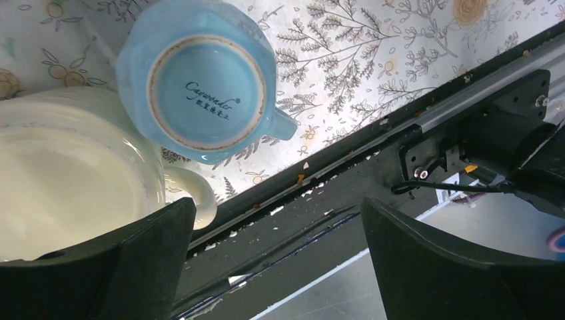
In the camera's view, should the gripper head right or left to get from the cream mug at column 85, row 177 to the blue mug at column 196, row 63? right
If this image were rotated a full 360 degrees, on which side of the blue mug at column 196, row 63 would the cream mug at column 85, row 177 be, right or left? left
